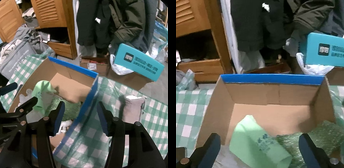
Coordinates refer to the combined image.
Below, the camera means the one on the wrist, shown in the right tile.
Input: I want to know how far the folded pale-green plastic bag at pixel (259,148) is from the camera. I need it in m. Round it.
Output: 0.15
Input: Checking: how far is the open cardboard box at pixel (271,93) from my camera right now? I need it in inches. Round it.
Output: 12
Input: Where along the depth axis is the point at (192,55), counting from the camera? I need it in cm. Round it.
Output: 88
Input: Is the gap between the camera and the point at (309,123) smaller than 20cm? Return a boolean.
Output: false
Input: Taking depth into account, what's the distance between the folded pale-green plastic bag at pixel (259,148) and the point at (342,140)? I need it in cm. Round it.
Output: 12
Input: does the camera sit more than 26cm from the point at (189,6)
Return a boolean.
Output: true
